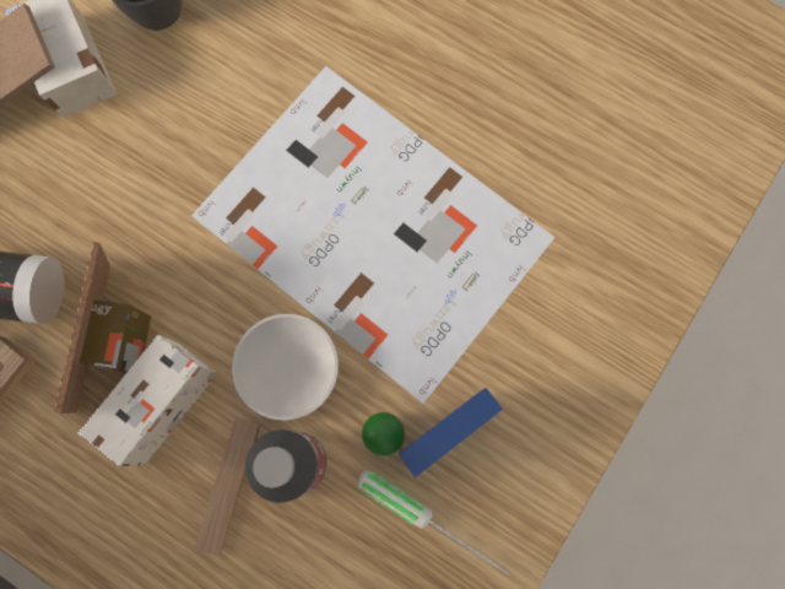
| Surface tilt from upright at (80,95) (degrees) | 0 |
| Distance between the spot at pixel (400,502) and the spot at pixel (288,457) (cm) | 14 |
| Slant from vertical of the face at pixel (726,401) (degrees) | 90 |
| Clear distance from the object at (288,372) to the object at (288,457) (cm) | 1 |
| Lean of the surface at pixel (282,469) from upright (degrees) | 90 |
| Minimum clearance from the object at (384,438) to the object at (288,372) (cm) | 4 |
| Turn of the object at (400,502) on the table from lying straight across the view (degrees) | 32 |
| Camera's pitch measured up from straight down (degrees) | 12 |
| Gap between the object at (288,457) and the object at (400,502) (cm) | 3 |
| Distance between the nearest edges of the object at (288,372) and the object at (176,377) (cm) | 2 |
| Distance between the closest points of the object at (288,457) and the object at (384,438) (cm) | 4 |
